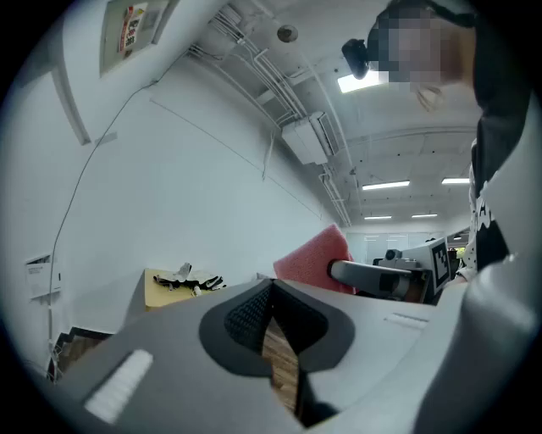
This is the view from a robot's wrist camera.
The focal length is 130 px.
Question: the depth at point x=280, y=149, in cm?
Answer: Approximately 216.1 cm.

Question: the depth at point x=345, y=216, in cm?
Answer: Approximately 424.5 cm.

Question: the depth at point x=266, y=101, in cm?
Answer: Approximately 153.1 cm.

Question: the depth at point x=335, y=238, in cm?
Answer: Approximately 14.3 cm.

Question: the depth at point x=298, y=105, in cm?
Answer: Approximately 151.7 cm.

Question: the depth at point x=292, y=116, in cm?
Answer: Approximately 171.2 cm.

